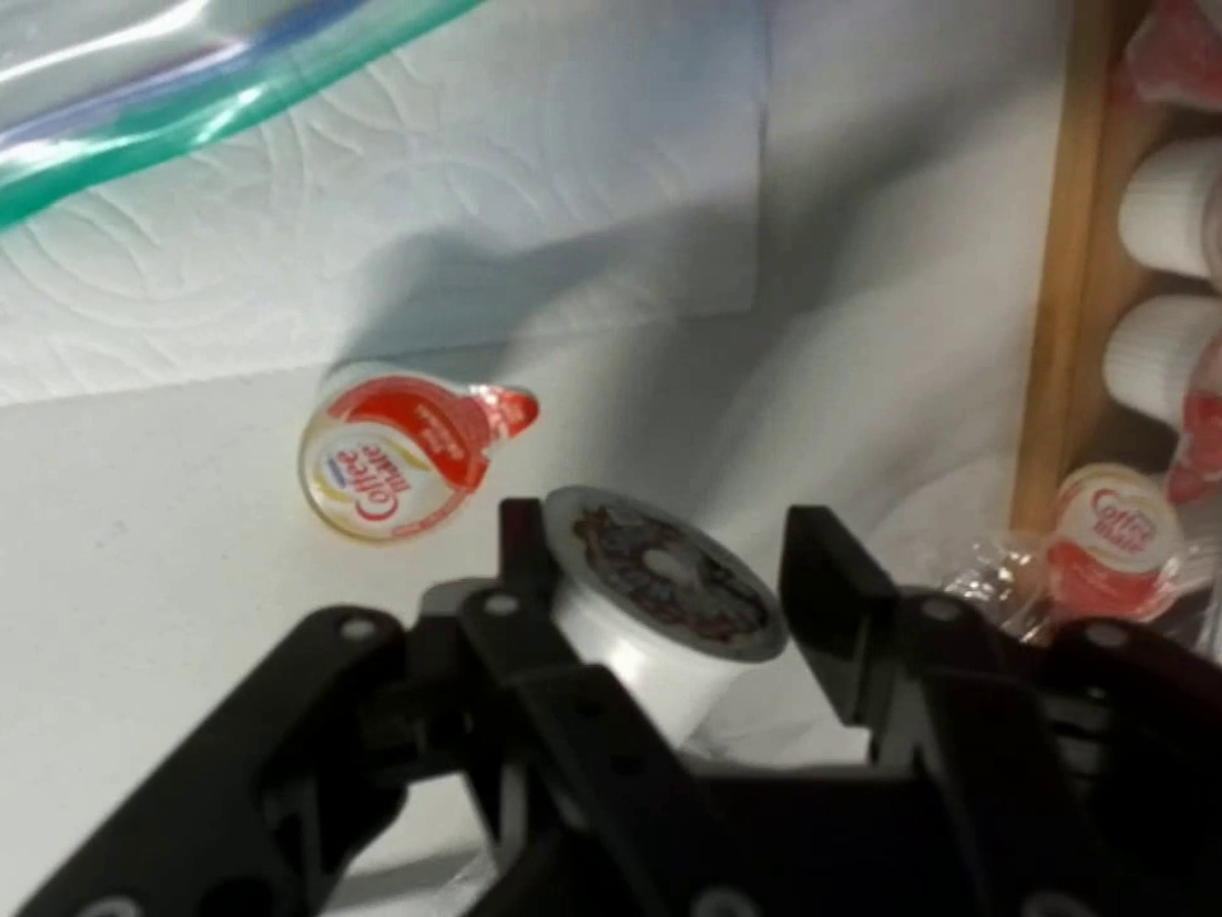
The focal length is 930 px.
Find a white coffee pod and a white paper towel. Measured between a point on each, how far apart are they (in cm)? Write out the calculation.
White coffee pod: pixel (677, 586), depth ≈ 16.0 cm
White paper towel: pixel (205, 306), depth ≈ 18.3 cm
Offset in the image plane ≈ 10.2 cm
Depth offset = 18.3 − 16.0 = 2.3 cm
Total distance = √(offset in the image plane² + depth offset²) = √(10.2² + 2.3²) = 10.5 cm
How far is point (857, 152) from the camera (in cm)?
19.8
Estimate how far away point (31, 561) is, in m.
0.19
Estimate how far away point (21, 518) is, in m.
0.19
